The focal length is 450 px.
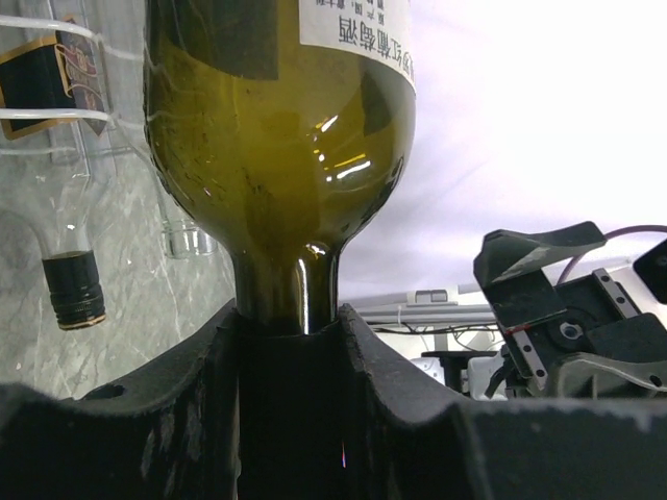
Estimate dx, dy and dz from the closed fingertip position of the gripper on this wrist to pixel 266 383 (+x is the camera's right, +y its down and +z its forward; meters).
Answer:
(-0.004, 0.014, -0.039)

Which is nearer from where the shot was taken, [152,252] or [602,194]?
[152,252]

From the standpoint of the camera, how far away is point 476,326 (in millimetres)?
911

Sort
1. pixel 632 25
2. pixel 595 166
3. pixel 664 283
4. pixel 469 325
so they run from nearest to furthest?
pixel 664 283, pixel 632 25, pixel 595 166, pixel 469 325

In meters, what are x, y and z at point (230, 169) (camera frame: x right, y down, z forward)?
(-0.023, -0.018, 0.101)

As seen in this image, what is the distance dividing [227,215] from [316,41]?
0.143ft

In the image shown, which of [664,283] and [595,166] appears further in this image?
[595,166]

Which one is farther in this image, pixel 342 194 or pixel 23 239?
pixel 23 239

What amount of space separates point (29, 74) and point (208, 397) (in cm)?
22.0

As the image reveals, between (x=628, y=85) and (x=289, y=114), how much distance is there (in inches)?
24.12

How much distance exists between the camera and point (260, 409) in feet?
0.360

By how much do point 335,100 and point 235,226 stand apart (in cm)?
3.7

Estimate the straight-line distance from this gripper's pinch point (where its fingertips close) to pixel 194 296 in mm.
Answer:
379

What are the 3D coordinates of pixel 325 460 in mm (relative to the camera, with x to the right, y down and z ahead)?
(-2, 52, 111)

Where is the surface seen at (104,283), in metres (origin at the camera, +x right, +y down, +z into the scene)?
(-0.188, 0.028, 0.360)

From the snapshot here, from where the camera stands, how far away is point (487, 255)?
326 millimetres

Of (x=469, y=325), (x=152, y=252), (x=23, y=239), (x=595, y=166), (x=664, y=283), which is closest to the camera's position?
(x=23, y=239)

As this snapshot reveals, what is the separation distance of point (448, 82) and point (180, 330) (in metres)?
0.438

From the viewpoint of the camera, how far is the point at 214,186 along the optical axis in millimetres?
103

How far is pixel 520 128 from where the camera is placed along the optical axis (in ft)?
2.000

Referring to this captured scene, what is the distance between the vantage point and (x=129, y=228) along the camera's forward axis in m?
0.397

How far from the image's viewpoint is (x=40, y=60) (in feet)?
0.732

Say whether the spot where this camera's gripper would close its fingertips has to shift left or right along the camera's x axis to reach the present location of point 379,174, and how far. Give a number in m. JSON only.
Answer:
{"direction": "right", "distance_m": 0.024}

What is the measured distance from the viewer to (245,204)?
0.104 metres

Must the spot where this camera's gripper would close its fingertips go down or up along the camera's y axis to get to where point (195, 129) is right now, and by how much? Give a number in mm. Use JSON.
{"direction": "up", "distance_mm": 46}

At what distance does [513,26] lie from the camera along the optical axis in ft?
1.699

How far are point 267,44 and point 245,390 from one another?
8.1 cm
